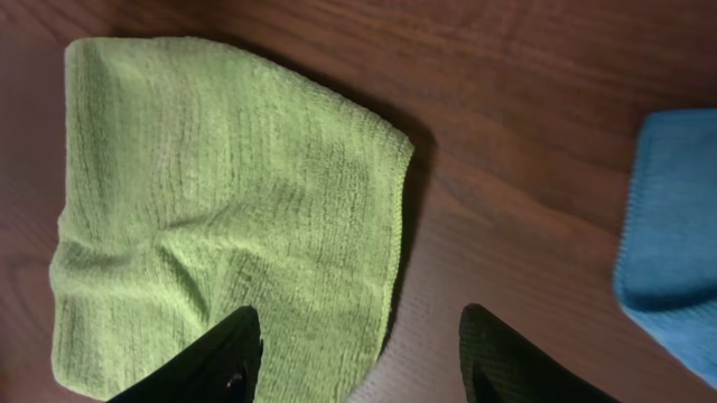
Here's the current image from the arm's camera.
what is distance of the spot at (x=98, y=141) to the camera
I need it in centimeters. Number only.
28.6
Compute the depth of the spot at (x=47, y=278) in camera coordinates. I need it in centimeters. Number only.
32.2
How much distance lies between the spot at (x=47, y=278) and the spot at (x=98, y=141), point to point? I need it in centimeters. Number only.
14.1
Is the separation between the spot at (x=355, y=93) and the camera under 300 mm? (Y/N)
Y
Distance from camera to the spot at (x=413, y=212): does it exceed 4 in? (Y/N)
Y
